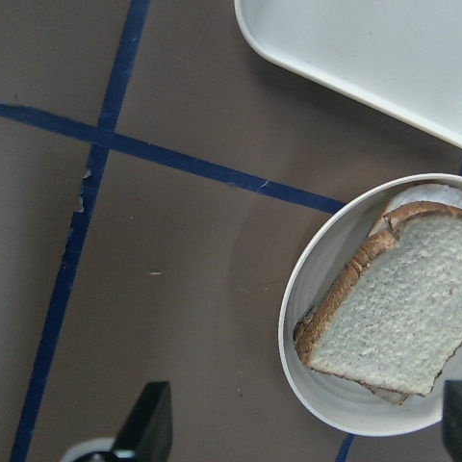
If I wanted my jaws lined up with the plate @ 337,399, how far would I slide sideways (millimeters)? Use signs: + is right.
38
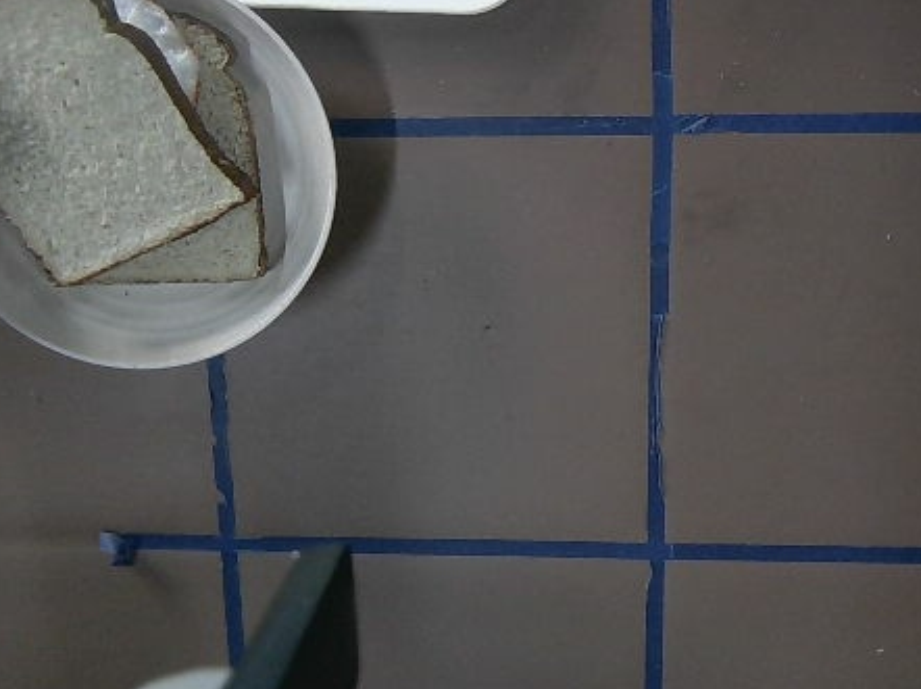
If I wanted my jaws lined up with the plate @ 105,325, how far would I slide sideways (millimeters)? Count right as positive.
-258
